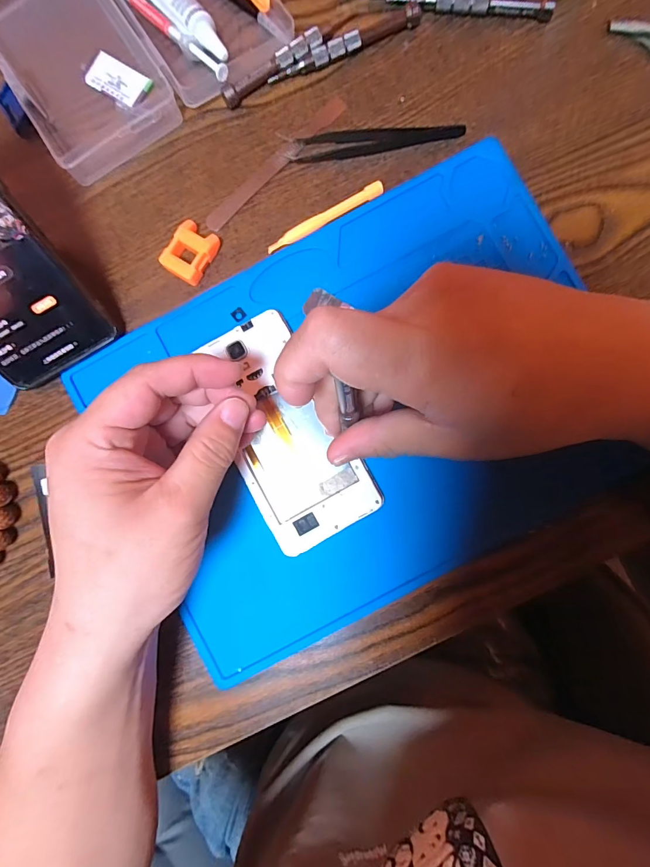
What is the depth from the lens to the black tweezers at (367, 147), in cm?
25.9
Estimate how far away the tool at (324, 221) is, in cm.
25.6
